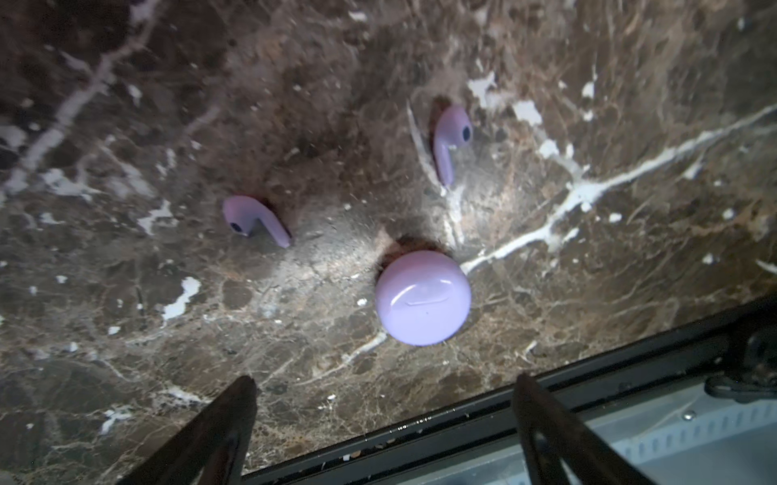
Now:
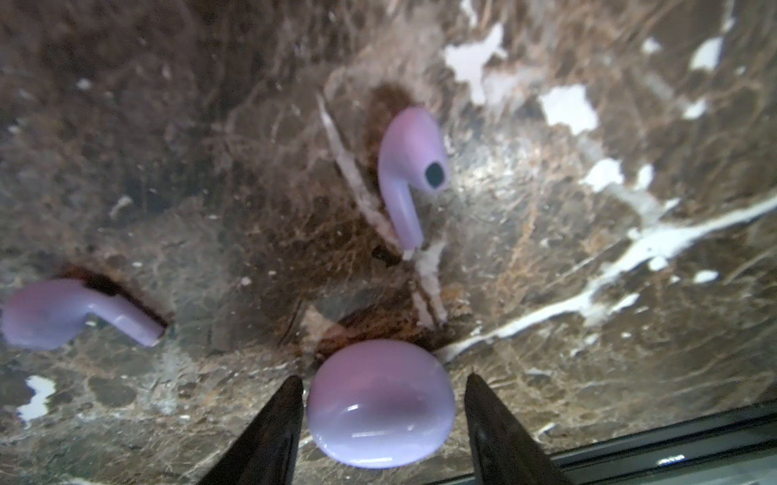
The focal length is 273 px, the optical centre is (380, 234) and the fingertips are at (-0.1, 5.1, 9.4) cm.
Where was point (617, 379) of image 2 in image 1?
[575, 299]
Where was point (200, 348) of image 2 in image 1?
[307, 258]
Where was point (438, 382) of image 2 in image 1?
[461, 281]
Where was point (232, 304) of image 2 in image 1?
[335, 223]
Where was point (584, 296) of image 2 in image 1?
[546, 228]
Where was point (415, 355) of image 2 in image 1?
[447, 258]
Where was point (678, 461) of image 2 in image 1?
[631, 388]
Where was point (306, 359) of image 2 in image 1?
[372, 270]
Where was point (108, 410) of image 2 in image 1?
[226, 311]
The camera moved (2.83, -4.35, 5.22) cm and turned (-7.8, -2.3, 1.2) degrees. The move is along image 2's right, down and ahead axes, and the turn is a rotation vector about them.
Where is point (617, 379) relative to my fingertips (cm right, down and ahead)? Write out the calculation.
Match in image 1: (575, 299)
Lens distortion: small
Without the rotation = (575, 299) rotated by (7.8, 2.3, -1.2) degrees = (588, 258)
Shift in y = 258 - 379 = -121 px
Pixels from centre = 258 - 234 = 24 px
Depth = (focal length * move down - pixels from centre * move ahead) / shift = (273 * (-4.35) - 24 * 5.22) / (-121) = (-1187.55 - 125.28) / (-121) = -1312.83 / (-121) = 10.8 cm
Right of the camera ~ 9.4 cm
Down from the camera ~ 5.4 cm
Offset = (right, down, depth) - fingertips = (9.4, 5.4, 10.8) - (-0.1, 5.1, 9.4) = (9.5, 0.3, 1.4) cm
If I closed now, would that point be between the fingertips? no
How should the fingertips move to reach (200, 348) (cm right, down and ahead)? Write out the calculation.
Match in image 1: (307, 258)
Lens distortion: small
Without the rotation = (307, 258) rotated by (7.8, 2.3, -1.2) degrees = (319, 222)
Shift in y = 222 - 348 = -126 px
Pixels from centre = 222 - 234 = -12 px
Depth = (focal length * move down - pixels from centre * move ahead) / shift = (273 * (-4.35) - (-12) * 5.22) / (-126) = (-1187.55 - (-62.64)) / (-126) = -1124.91 / (-126) = 8.9 cm
Right of the camera ~ -5.9 cm
Down from the camera ~ 3.5 cm
Offset = (right, down, depth) - fingertips = (-5.9, 3.5, 8.9) - (-0.1, 5.1, 9.4) = (-5.8, -1.6, -0.5) cm
If I closed now, would that point be between the fingertips? no
